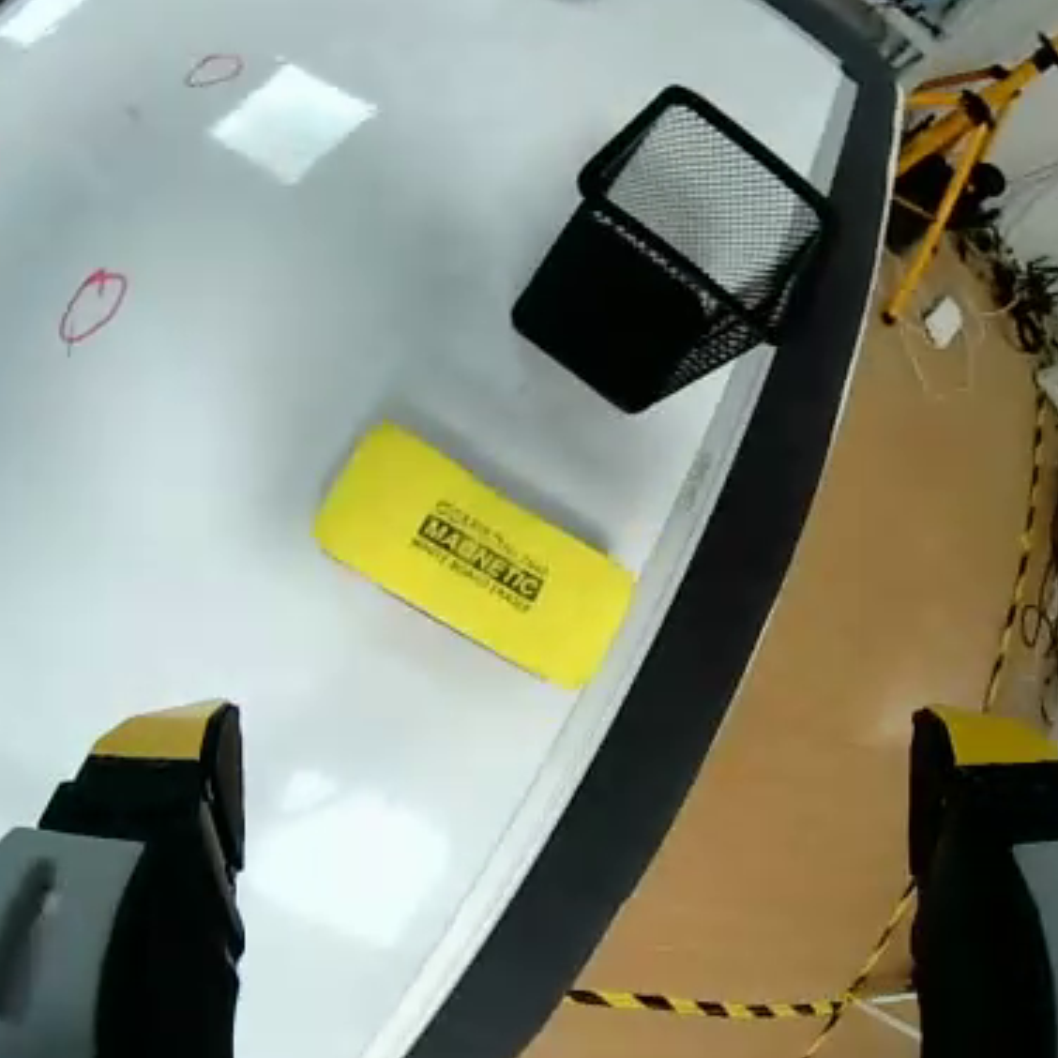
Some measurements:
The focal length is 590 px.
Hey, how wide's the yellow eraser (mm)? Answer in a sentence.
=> My estimate is 46 millimetres.
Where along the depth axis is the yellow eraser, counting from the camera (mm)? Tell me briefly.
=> Estimated at 189 millimetres.
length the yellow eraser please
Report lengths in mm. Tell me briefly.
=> around 108 millimetres
